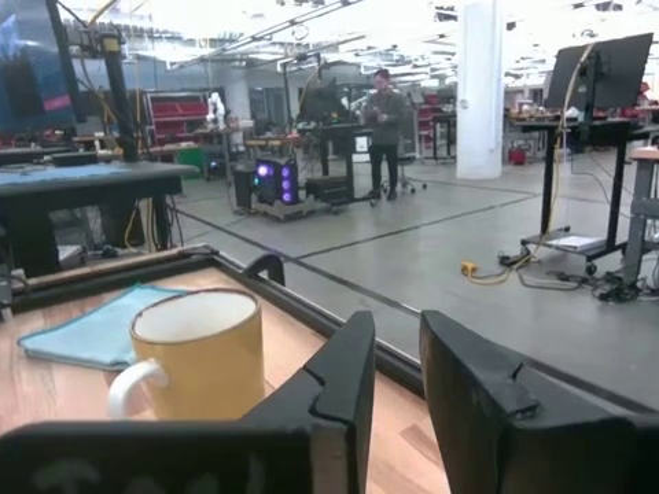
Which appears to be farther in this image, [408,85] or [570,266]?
[408,85]

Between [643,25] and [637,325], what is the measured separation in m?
3.720

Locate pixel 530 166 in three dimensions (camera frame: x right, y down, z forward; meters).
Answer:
(2.826, -1.127, 6.082)

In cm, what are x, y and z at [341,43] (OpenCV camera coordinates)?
(14.9, -249.7, 543.5)

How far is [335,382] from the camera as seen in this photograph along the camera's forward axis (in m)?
0.068

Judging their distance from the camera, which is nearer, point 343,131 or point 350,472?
point 350,472

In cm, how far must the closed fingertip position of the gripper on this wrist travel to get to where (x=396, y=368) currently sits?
35.1

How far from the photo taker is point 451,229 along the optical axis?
4.022 meters

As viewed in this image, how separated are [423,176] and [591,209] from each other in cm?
251.2

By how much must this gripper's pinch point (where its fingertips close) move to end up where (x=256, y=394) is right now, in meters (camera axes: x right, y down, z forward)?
(-0.072, 0.093, 0.232)

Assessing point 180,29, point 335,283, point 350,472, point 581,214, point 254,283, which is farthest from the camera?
point 180,29

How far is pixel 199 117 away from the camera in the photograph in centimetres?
539.5

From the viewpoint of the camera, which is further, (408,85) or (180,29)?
(408,85)

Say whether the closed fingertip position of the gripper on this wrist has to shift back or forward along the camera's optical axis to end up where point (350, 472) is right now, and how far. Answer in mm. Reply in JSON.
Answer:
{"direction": "back", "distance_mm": 51}

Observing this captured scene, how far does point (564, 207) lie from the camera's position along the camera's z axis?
406.5 cm

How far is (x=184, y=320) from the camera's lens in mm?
329

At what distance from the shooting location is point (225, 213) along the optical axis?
5.155 metres

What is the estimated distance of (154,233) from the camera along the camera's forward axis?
5.044 feet

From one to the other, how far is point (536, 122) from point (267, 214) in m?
2.972

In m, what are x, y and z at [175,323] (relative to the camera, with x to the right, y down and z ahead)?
(-0.111, 0.055, 0.325)

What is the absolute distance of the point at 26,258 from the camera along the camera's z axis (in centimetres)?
97.6

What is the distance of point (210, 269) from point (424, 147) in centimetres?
563.5

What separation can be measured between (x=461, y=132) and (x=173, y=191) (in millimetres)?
4620

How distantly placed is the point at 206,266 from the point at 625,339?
2.089m

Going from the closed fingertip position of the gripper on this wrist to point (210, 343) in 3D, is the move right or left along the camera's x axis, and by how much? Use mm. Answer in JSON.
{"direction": "left", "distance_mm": 96}

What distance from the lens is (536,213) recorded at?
4287mm

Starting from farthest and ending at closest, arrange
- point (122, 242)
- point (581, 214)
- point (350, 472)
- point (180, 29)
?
point (180, 29) > point (581, 214) > point (122, 242) > point (350, 472)
